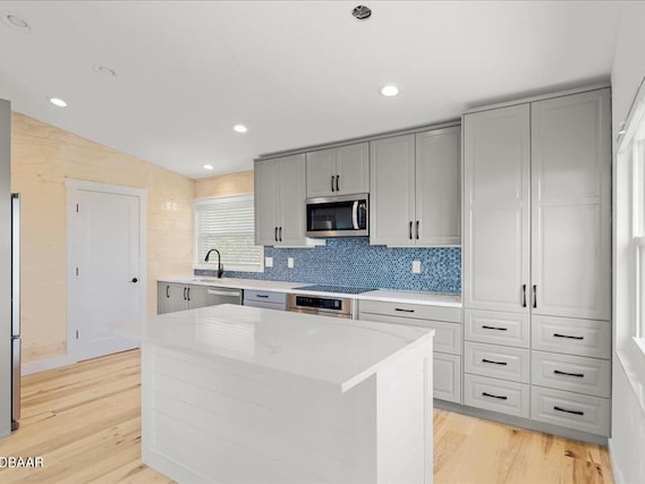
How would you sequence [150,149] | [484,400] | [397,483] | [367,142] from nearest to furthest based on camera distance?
[397,483]
[484,400]
[367,142]
[150,149]

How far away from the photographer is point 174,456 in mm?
2177

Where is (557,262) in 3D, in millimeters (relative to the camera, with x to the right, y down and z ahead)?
(1603, 139, 2697)

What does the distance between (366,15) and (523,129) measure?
56.8 inches

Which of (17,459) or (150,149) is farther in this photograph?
(150,149)

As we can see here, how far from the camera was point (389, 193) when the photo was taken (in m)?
3.61

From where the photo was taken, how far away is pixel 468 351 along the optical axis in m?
3.03

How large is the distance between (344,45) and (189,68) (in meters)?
1.18

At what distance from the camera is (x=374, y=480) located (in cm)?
149

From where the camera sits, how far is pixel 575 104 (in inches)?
104

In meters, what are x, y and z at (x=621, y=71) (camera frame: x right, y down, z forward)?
(1.53, -0.87, 2.02)

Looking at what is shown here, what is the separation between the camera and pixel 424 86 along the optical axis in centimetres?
281

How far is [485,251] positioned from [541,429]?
131 cm

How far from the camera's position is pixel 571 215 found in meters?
2.65

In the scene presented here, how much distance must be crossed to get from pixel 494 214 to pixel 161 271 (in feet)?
14.0

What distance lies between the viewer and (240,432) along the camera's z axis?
1924mm

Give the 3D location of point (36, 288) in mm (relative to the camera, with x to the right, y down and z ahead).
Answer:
(-2995, 487, 4008)

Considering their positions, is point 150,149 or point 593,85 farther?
point 150,149

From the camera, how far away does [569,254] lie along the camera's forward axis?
266cm

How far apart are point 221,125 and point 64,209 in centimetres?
209

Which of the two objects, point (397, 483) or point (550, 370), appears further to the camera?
point (550, 370)

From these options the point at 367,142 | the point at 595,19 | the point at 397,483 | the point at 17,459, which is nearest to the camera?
the point at 397,483

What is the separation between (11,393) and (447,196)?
368 centimetres
